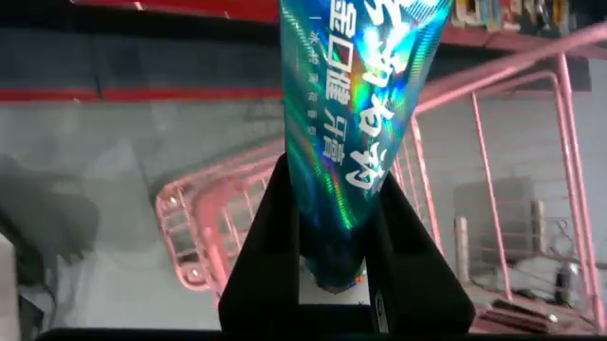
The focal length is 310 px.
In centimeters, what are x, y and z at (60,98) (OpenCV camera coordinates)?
(-53.9, -17.8, 70.8)

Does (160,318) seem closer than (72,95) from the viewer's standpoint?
No

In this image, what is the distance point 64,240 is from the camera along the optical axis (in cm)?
76.1

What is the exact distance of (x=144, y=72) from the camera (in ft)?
2.523

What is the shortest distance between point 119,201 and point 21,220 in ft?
0.656

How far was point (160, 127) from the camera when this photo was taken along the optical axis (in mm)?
817

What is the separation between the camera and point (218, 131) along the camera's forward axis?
0.879 metres

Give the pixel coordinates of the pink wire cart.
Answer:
(205, 223)

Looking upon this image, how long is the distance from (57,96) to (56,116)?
0.051 meters

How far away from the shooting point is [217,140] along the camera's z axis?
0.881m

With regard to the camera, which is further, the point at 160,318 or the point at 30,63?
the point at 160,318

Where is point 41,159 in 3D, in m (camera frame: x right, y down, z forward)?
(-0.592, -0.038, 0.722)

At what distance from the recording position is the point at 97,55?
0.723 meters

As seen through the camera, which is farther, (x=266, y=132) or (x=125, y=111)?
(x=266, y=132)

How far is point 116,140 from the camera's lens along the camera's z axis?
77.9 cm

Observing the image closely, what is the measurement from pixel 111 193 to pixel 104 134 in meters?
0.151

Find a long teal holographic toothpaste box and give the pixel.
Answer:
[356, 123]

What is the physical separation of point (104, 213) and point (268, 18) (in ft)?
2.075

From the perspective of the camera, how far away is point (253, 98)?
898mm
